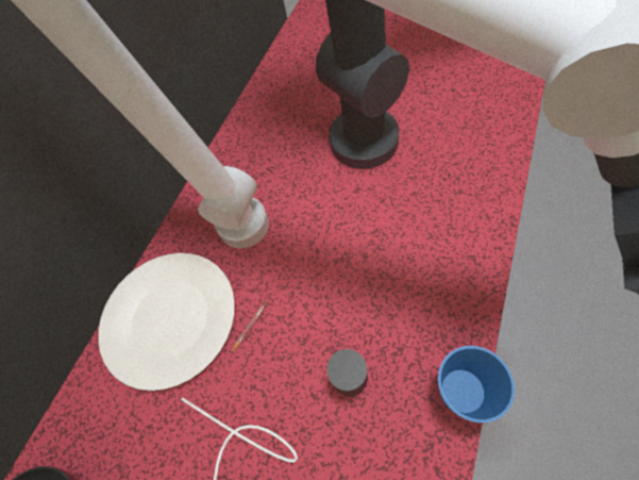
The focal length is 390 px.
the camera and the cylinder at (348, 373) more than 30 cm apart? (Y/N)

Y.

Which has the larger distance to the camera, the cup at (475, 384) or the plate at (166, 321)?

The more distant is the plate.

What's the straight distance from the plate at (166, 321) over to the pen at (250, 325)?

roughly 14.1 cm

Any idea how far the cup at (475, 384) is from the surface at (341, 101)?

About 47.4 cm.

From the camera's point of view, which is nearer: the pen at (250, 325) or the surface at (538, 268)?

The pen at (250, 325) is the nearer one.

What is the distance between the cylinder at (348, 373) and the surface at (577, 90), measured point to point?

Around 38.8 cm, point to point.

